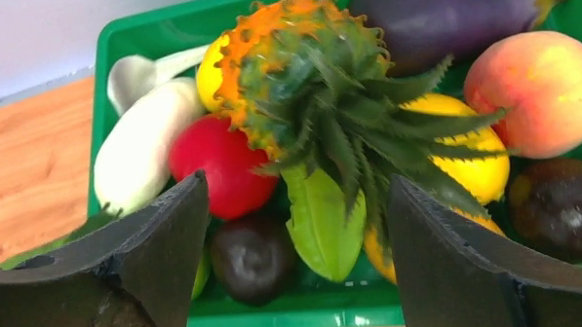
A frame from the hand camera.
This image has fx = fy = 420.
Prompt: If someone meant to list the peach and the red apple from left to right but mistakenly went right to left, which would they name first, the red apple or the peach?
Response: the peach

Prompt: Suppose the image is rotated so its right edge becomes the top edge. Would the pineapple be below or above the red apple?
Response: above

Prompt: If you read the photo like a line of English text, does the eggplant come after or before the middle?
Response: after

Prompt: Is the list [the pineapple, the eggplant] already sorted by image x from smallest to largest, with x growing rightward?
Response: yes

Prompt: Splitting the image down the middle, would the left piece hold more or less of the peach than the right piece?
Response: less

